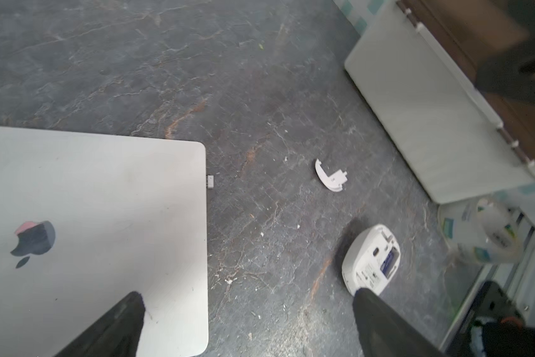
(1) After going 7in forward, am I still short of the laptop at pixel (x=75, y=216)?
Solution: Nope.
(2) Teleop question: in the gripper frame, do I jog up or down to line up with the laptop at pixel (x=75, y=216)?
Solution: Down.
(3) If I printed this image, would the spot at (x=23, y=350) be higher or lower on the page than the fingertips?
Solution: Lower.
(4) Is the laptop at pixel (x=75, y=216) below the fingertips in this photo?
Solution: Nope.
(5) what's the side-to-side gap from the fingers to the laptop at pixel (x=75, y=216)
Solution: Left 17.3cm.
